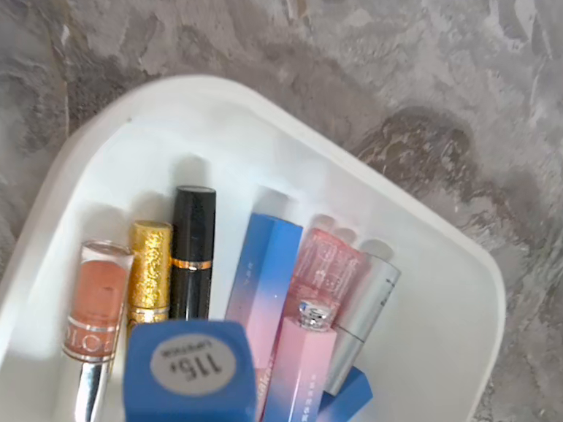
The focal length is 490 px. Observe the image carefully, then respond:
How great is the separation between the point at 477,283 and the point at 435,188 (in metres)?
0.076

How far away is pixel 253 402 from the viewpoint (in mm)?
71

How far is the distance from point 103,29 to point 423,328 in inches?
8.92

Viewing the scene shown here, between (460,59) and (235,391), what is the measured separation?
0.290 meters

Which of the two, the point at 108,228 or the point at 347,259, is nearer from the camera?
the point at 108,228

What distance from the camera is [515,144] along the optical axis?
369 millimetres

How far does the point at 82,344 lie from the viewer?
7.33 inches

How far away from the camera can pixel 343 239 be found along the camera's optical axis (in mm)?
274

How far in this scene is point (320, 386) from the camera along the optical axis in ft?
0.814

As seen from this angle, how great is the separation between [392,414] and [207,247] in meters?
0.158

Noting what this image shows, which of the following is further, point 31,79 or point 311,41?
point 311,41

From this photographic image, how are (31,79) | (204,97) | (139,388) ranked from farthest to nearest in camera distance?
(31,79)
(204,97)
(139,388)

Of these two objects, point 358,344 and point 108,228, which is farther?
point 358,344

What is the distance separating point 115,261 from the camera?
0.634 feet

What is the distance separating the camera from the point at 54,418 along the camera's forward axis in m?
0.195

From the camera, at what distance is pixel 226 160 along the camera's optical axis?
0.227 metres

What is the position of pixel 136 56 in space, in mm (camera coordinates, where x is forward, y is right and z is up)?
(198, -62, 60)

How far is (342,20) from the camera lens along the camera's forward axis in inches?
10.19

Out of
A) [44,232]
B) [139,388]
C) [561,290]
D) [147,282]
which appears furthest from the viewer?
[561,290]

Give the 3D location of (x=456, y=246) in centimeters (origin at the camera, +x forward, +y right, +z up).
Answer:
(24.8, 7.8, -1.6)

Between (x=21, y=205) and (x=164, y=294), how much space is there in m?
0.069

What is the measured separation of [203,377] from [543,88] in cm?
36.7

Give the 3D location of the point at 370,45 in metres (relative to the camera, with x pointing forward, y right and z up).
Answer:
(0.273, 0.044, 0.082)
